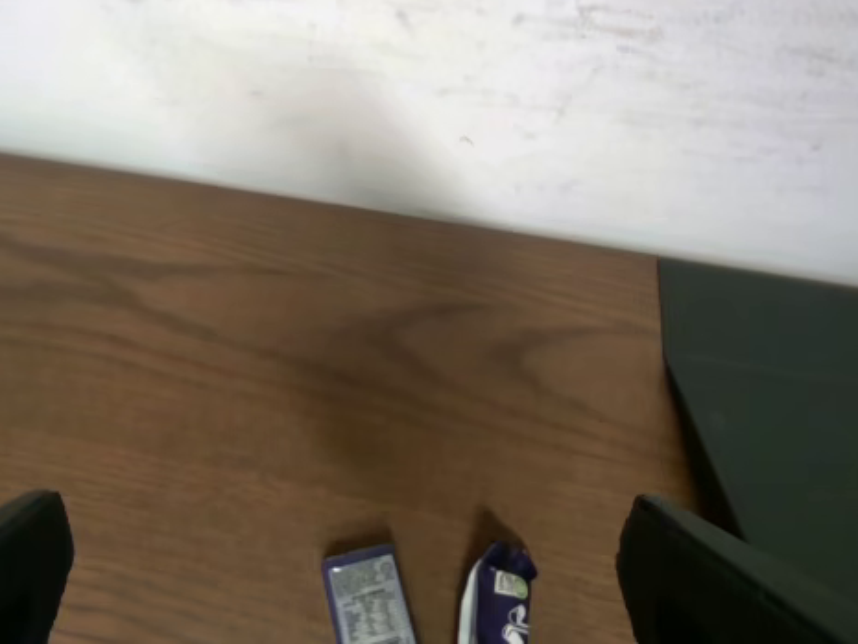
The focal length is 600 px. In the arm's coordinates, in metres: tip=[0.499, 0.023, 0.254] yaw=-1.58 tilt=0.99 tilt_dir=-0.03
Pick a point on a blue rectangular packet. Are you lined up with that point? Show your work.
Blue rectangular packet: at (493, 606)
Going straight down, the gripper lands at: (325, 621)
Gap right in the picture: about 0.084 m
Gap up in the picture: about 0.006 m
Picture right, in the arm's axes = (cos(yaw), sin(yaw)) = (cos(-1.58), sin(-1.58)) = (-0.009, -1.000)
Picture up, in the arm's axes = (-sin(yaw), cos(yaw)) = (1.000, -0.009)
Move = gap right * picture right + gap up * picture up = 0.084 * (-0.009, -1.000) + 0.006 * (1.000, -0.009) = (0.005, -0.084) m
New position = tip + move = (0.499, 0.023) + (0.005, -0.084) = (0.504, -0.061) m
Distance to move = sqrt(0.005^2 + (-0.084)^2) = 0.084 m
Lined up (within 0.02 m)? 0.084 >= 0.02, so no
